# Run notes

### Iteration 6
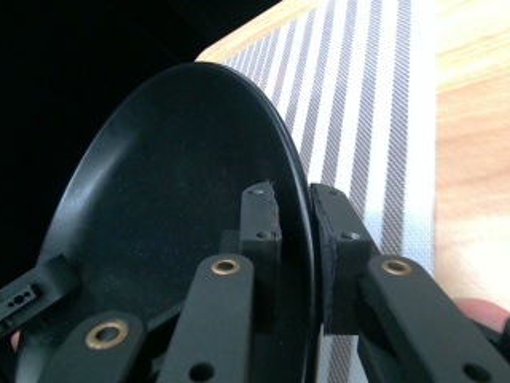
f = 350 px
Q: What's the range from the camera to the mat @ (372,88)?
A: 232 millimeters
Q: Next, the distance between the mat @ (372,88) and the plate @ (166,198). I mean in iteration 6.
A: 154 millimeters

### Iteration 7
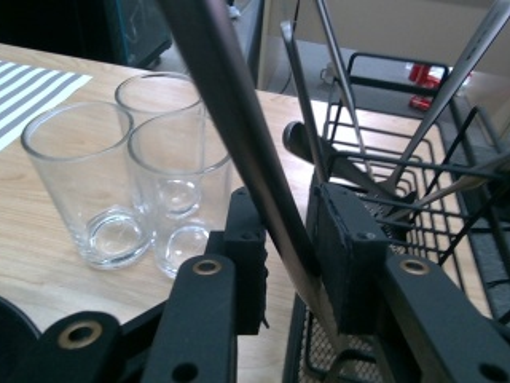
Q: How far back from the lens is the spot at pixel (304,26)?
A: 1459 millimeters
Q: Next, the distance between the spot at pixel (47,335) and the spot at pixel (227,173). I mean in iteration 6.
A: 162 millimeters

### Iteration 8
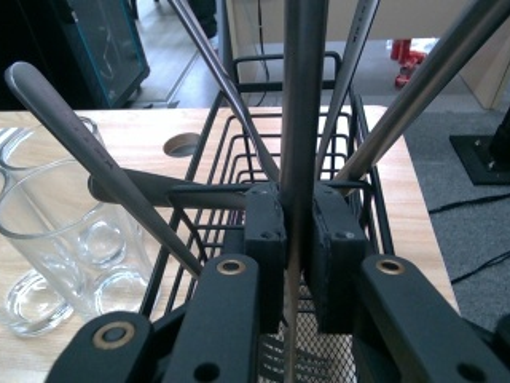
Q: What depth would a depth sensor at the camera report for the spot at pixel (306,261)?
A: 95 millimeters
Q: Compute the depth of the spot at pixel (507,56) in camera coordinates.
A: 1432 millimeters
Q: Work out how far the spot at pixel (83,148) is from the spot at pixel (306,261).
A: 64 millimeters

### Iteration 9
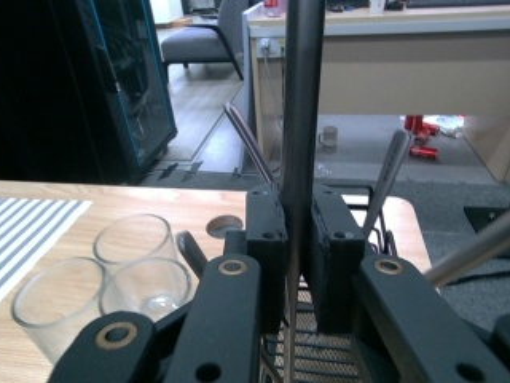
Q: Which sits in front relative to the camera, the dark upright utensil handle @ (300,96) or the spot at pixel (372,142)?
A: the dark upright utensil handle @ (300,96)
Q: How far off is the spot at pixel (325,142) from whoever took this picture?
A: 2055 millimeters
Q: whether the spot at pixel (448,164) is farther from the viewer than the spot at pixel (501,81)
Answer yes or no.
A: yes

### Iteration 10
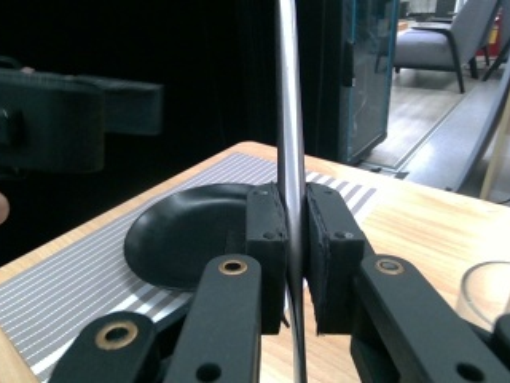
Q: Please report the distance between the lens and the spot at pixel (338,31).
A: 1350 millimeters
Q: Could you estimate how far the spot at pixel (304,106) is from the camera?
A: 1490 millimeters
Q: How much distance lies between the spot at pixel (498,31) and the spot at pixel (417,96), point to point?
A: 1292 millimeters
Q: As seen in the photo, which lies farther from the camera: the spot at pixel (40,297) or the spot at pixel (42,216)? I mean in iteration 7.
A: the spot at pixel (42,216)
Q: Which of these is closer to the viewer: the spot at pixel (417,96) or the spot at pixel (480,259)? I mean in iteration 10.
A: the spot at pixel (480,259)
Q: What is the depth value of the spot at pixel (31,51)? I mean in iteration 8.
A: 1261 millimeters
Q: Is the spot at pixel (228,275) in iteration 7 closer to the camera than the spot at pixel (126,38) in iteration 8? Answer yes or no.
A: yes
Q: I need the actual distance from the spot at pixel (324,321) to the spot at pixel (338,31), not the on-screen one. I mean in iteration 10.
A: 1467 millimeters
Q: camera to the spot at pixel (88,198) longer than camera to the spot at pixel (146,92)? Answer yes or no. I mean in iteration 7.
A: no
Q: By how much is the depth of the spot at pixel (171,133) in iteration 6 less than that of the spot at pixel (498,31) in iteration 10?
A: 3118 millimeters
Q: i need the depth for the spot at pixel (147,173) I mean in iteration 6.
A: 188 millimeters
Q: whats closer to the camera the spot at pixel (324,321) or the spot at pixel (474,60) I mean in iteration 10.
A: the spot at pixel (324,321)
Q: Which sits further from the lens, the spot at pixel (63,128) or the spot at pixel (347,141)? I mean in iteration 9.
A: the spot at pixel (347,141)
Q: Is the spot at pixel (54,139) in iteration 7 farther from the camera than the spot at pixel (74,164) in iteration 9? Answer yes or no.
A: no
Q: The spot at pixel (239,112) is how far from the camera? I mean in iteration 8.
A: 209 millimeters
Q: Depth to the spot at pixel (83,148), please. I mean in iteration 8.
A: 84 millimeters
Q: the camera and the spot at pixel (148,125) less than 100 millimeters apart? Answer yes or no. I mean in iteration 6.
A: no
